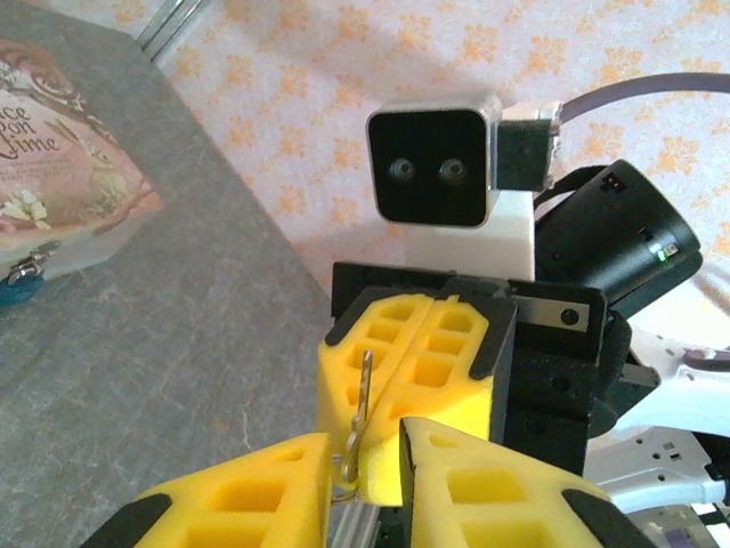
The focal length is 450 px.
1. Tell me if the spot at (390, 520) is farther away than the spot at (516, 400).
yes
2. Is the spot at (343, 89) further back in the scene than the spot at (331, 422)?
yes
3. From the spot at (390, 520), how far is the spot at (510, 312)?
I'd say 19.1 inches.
4. How far off is the spot at (234, 355) from whoever took this picture?
About 19.4 inches.
